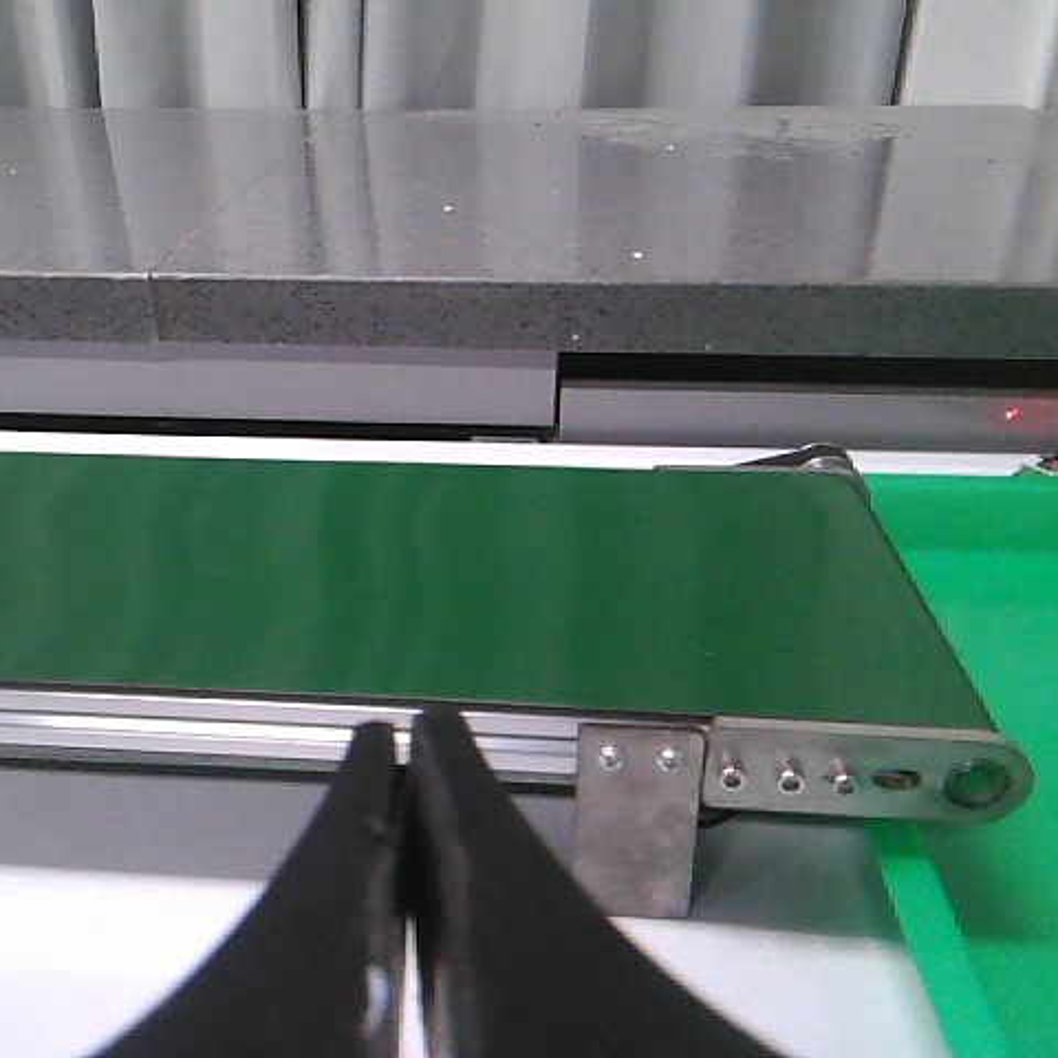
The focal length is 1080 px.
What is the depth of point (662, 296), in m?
0.544
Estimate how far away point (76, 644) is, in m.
0.324
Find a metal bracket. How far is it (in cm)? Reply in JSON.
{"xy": [638, 772], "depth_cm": 28.8}
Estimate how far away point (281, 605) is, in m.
0.339
